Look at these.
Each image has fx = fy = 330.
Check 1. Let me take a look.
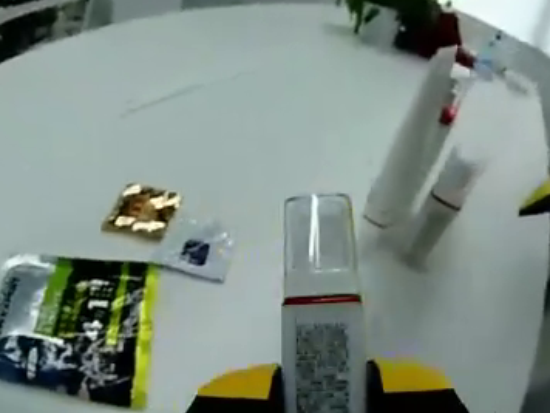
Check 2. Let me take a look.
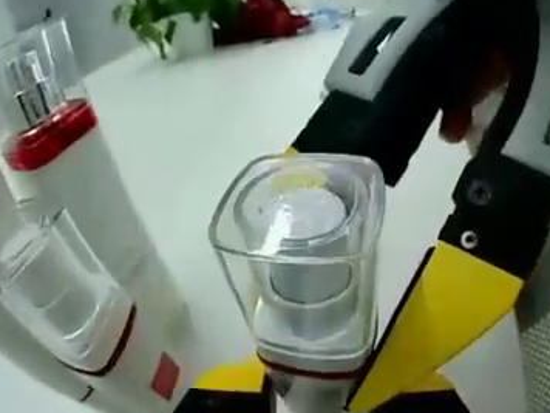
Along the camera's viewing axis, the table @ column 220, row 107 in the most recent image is 0.45 metres out.
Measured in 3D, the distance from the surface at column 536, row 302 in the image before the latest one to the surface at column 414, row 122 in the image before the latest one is 0.26 metres.
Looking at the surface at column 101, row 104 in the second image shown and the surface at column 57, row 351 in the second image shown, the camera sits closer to the surface at column 57, row 351 in the second image shown.
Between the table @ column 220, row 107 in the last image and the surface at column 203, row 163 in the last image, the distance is 0.16 metres.
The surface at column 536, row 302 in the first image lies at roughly 0.26 metres from the camera.
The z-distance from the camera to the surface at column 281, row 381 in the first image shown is 0.10 metres.
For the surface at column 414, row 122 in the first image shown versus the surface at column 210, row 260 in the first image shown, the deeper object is the surface at column 210, row 260 in the first image shown.
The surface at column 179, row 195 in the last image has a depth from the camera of 0.28 metres.
